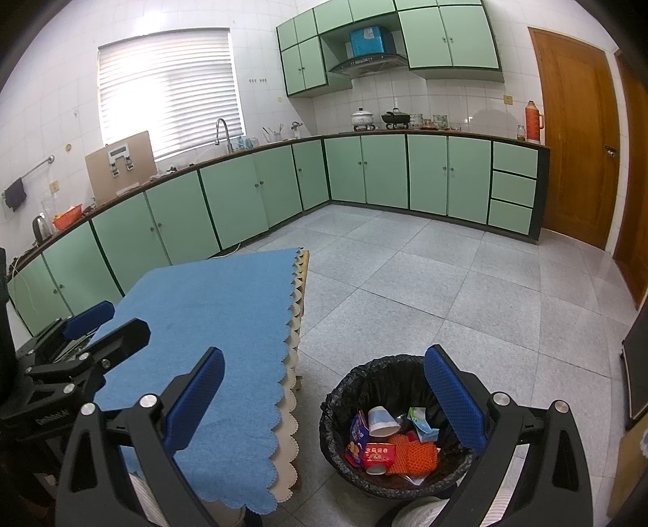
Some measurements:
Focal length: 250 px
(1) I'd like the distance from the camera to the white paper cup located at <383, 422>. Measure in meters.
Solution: 0.528 m
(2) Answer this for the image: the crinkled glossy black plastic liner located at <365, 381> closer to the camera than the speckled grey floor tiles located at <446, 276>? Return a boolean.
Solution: true
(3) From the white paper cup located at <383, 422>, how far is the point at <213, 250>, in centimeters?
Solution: 174.7 cm
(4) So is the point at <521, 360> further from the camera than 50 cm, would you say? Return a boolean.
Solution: true
